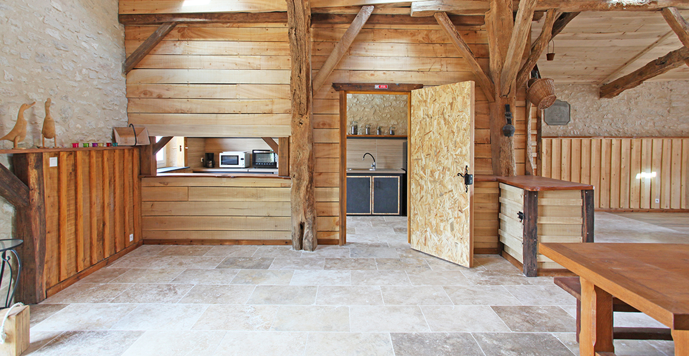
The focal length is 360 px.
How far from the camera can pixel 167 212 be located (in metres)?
4.78

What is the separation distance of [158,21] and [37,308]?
11.1ft

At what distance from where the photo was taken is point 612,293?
1552 millimetres

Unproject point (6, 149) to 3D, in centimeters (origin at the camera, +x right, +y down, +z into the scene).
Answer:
(-260, -22, 278)

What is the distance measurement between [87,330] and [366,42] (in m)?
4.06

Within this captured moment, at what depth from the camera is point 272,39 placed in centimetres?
463

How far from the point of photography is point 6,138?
2809mm

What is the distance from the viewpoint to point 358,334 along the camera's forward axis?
2516 mm

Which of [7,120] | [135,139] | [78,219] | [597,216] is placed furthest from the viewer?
[597,216]

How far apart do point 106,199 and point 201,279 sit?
1494mm

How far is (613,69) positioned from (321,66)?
19.7 feet

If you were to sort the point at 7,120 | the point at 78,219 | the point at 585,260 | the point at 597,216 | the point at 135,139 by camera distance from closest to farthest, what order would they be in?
the point at 585,260 < the point at 7,120 < the point at 78,219 < the point at 135,139 < the point at 597,216

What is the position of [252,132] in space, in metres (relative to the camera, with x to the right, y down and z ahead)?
(-1.20, -0.59, 4.69)

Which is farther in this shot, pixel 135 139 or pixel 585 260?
pixel 135 139

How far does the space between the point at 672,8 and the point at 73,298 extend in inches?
269

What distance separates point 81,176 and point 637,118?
9728 mm

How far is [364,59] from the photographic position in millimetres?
4621

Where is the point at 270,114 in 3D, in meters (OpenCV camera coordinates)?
(-0.96, -0.82, 4.70)

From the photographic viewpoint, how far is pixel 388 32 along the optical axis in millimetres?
4613

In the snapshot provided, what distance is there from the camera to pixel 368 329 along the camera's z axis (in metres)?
2.59

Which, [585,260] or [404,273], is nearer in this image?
[585,260]

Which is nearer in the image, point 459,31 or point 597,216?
point 459,31

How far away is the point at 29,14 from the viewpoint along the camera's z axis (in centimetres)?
317
